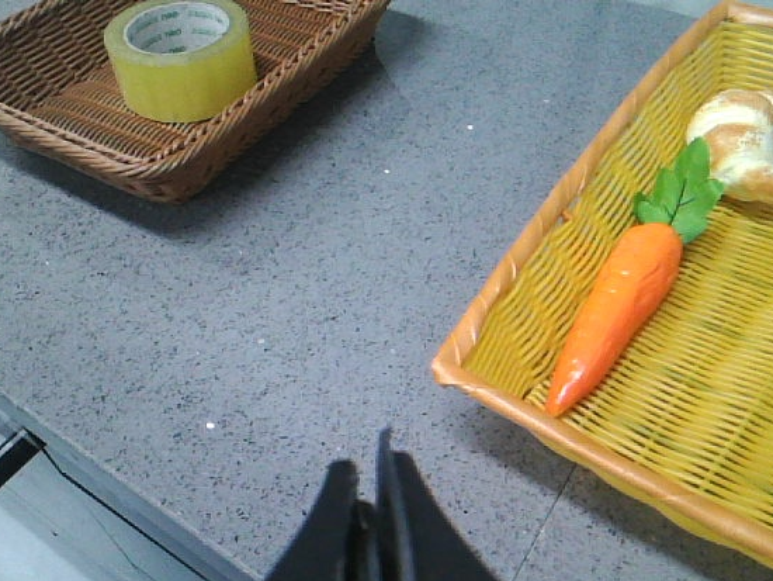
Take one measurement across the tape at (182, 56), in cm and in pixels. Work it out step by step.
True size ~ 10.3 cm
Opposite edges: (114, 69), (250, 48)
Size in the image = sqrt((250 - 114)**2 + (69 - 48)**2) = 138 px
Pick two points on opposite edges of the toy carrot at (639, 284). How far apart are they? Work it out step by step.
True size ~ 3.8 cm
Opposite edges: (603, 263), (664, 298)
Size in the image = sqrt((664 - 603)**2 + (298 - 263)**2) = 70 px
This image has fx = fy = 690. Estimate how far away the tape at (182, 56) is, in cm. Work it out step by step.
Depth = focal length * true size / size in the image = 690 * 10.3 / 138 = 51.5 cm
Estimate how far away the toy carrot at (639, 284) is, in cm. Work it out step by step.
Depth = focal length * true size / size in the image = 690 * 3.8 / 70 = 37.5 cm
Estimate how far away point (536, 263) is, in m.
0.37
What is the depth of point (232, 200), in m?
0.50
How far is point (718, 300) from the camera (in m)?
0.42
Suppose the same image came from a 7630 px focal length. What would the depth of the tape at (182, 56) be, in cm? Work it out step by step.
Depth = focal length * true size / size in the image = 7630 * 10.3 / 138 = 569.5 cm
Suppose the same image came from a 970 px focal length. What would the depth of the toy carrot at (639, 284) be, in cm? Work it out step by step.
Depth = focal length * true size / size in the image = 970 * 3.8 / 70 = 52.7 cm
